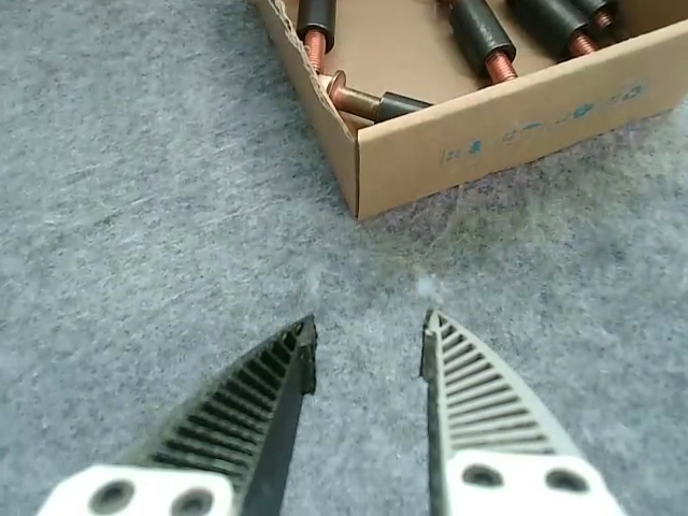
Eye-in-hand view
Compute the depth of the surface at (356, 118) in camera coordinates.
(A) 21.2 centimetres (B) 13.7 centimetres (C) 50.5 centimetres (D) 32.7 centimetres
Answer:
A
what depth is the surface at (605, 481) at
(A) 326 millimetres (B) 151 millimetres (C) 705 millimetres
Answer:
B
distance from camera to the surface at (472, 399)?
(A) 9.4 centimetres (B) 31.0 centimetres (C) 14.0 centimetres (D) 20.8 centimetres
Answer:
A
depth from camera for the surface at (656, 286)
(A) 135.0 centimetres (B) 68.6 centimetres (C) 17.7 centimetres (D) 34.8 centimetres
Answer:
C
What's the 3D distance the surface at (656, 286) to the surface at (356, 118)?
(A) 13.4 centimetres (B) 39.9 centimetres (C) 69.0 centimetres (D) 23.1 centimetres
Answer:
A
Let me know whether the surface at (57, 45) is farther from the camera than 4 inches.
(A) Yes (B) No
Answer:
A
